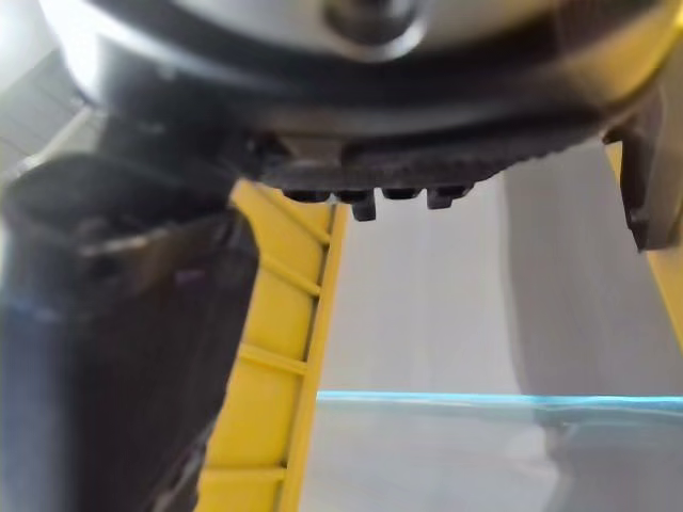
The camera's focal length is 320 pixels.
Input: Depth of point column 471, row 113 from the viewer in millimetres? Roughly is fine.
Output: 52 mm
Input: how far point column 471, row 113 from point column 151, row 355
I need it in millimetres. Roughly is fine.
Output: 65 mm
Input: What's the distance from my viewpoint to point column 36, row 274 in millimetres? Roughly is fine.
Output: 41 mm
